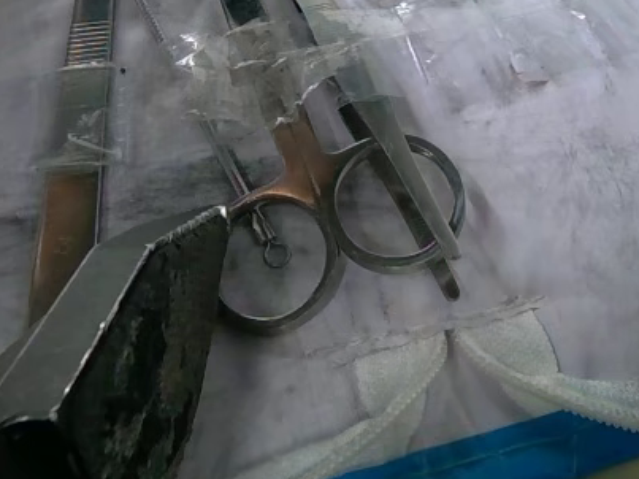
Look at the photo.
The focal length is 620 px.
what's the gap in depth from the surface at (322, 273) to the surface at (129, 75)
[a] 0.3 centimeters
[b] 0.6 centimeters
[c] 2.7 centimeters
[d] 1.3 centimeters
[c] 2.7 centimeters
Which is the far one, the surface at (452, 154) or the surface at (398, 463)?
[a] the surface at (398, 463)
[b] the surface at (452, 154)
[b] the surface at (452, 154)
At what distance from the camera does the surface at (154, 375) appear?
[a] 7.5 centimeters
[b] 13.0 centimeters
[c] 22.5 centimeters
[a] 7.5 centimeters
